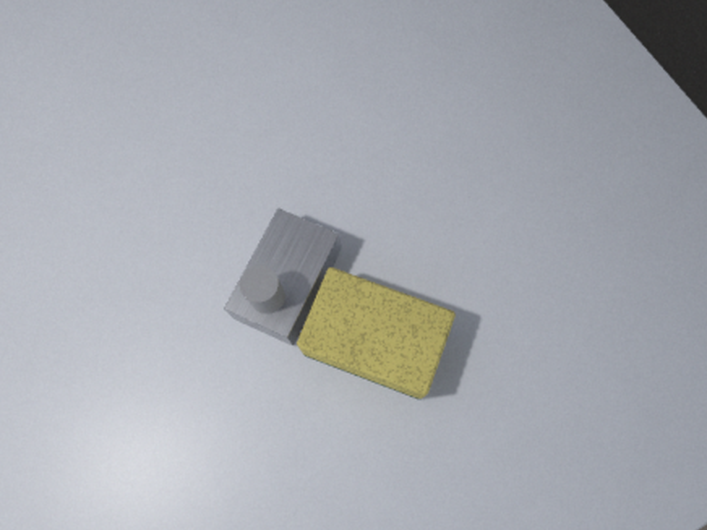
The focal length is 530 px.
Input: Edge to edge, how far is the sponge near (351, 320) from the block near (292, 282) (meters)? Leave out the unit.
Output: 0.005
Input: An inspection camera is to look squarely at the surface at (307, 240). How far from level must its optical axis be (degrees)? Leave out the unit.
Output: 90
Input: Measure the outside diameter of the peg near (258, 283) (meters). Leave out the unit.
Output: 0.026
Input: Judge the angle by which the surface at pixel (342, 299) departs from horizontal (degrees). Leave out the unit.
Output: 0
